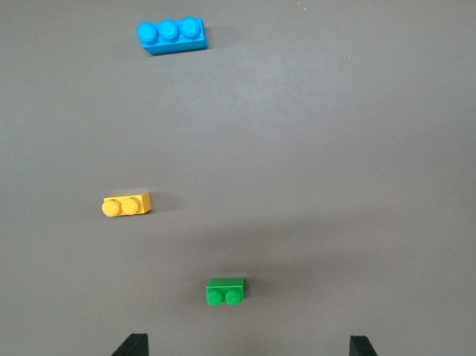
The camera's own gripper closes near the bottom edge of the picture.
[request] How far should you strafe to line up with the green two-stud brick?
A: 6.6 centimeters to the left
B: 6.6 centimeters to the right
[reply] A
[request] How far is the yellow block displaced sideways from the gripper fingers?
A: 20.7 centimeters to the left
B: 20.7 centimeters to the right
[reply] A
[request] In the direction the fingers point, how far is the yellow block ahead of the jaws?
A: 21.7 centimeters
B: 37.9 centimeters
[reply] B
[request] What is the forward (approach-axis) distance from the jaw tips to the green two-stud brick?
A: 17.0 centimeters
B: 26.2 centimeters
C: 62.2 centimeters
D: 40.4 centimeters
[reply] D
